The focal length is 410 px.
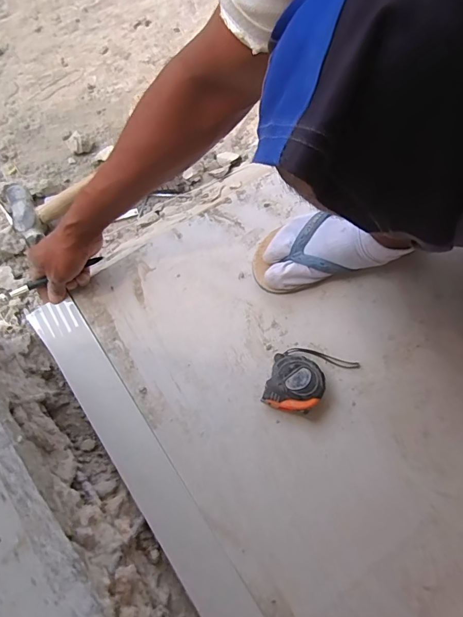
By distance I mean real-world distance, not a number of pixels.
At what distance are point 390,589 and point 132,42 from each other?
1.017m

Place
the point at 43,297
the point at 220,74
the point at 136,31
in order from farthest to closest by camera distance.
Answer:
1. the point at 136,31
2. the point at 43,297
3. the point at 220,74

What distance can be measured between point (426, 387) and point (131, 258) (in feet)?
1.459

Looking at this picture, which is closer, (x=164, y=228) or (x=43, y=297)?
(x=43, y=297)

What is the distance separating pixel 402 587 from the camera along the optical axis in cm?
50.2

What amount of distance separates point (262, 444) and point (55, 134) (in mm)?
641

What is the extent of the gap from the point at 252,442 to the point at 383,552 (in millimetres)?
197

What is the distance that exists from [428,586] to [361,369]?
0.254 m

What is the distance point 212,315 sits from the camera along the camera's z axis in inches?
22.64

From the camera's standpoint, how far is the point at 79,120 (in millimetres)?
737

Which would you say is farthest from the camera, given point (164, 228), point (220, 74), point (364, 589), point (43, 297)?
point (164, 228)

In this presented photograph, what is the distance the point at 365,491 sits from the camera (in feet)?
1.723

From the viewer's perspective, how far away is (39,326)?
1.765ft

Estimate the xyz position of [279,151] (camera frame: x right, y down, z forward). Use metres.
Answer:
(0.022, -0.073, 0.185)

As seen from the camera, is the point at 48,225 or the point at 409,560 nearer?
the point at 409,560

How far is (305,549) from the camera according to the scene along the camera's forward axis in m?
0.507

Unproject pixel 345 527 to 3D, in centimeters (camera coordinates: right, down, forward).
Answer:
(13.6, 26.1, 51.5)

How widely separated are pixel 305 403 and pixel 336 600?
0.730ft

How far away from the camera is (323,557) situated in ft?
1.662

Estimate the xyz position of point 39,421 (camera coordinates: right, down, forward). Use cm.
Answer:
(-21.4, 12.3, 45.5)

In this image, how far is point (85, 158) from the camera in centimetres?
70.0

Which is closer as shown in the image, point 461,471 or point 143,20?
point 461,471

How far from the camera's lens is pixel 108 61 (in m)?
0.799
